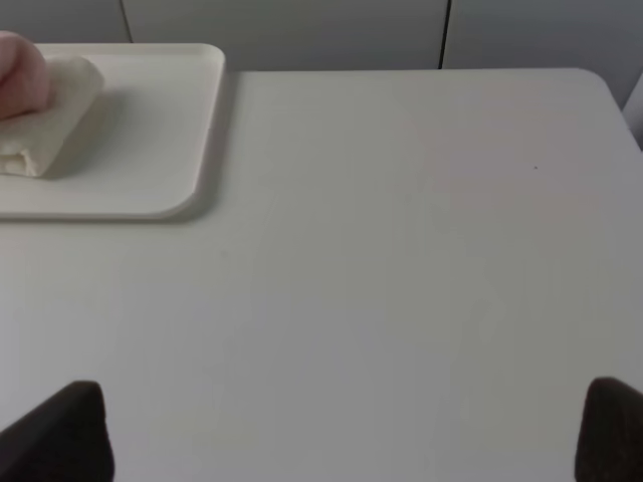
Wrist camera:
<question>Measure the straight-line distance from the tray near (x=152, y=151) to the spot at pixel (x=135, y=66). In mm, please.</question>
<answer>134 mm.</answer>
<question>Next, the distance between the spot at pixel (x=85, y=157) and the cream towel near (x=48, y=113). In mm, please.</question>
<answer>56 mm.</answer>
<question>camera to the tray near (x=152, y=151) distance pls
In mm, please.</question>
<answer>549 mm.</answer>
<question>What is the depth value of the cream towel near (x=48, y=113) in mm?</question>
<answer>555 mm.</answer>
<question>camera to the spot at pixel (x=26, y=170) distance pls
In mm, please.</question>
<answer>524 mm.</answer>
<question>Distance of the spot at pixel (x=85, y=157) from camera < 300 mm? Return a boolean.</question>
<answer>False</answer>
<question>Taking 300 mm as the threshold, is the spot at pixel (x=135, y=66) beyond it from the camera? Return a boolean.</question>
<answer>True</answer>
